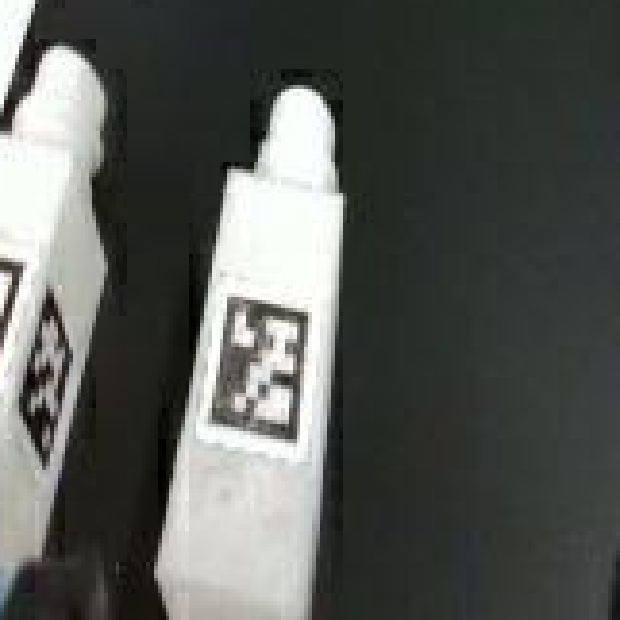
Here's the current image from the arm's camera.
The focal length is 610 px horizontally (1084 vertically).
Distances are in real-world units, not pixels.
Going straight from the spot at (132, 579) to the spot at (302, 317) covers 0.056 metres.
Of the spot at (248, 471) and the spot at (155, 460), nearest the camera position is the spot at (248, 471).
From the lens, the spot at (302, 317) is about 0.143 metres away.
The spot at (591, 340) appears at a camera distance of 0.177 metres.
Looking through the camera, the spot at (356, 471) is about 0.162 metres away.
